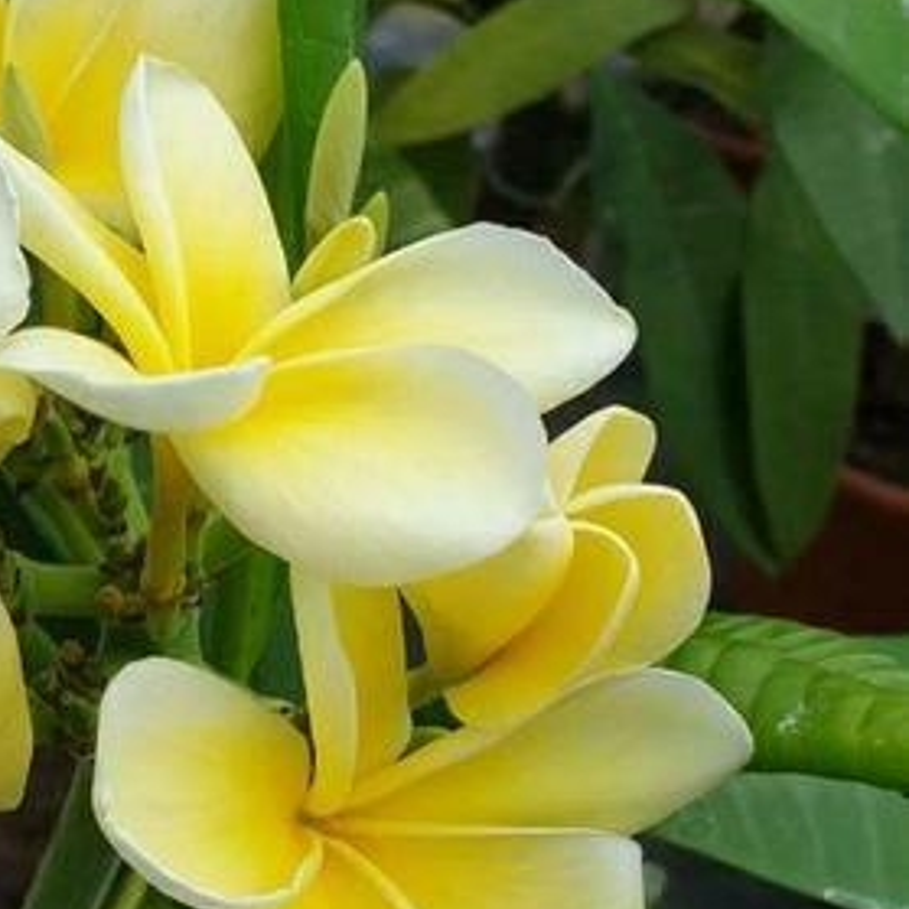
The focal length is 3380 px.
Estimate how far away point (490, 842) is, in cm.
40.3
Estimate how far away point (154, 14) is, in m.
0.44
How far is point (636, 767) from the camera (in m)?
0.40
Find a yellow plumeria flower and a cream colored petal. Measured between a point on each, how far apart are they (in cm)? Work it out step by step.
Yellow plumeria flower: at (314, 360), depth ≈ 38.8 cm
Cream colored petal: at (571, 764), depth ≈ 40.2 cm
Difference across the image ≈ 5.6 cm
Depth difference = 40.2 - 38.8 = 1.4 cm
Distance = √(difference across the image² + depth difference²) = √(5.6² + 1.4²) = 5.8 cm
